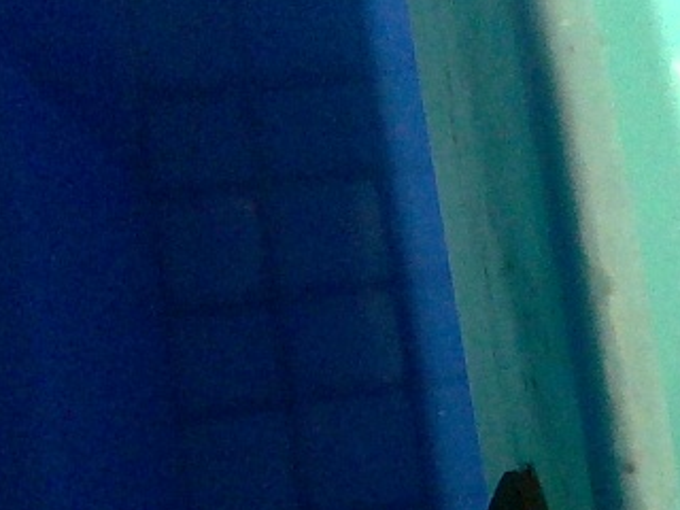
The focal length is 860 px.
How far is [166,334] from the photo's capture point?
0.723ft

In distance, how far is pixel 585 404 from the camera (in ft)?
0.210

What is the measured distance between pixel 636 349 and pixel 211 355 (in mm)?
171

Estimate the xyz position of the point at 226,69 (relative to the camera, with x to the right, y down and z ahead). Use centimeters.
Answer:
(-2.8, -4.8, 23.9)

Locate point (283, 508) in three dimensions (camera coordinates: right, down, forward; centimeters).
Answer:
(-1.3, 6.2, 21.3)

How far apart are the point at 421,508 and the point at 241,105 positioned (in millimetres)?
114

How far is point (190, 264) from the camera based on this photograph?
226 millimetres

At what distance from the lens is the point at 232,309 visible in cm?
22.4

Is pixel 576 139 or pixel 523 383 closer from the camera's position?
pixel 576 139

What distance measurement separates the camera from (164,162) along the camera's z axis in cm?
23.1

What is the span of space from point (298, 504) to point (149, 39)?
0.411 feet

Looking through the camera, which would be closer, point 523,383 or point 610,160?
point 610,160

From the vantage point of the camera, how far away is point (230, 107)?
0.775ft

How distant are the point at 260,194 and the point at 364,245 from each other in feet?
0.098

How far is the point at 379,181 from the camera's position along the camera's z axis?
229 millimetres

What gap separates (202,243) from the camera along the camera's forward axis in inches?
8.95

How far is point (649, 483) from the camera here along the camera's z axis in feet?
0.192

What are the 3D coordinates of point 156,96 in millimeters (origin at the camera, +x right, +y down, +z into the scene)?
(-46, -40, 236)

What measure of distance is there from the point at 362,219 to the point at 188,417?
0.066 m

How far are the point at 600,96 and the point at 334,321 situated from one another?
16.8cm
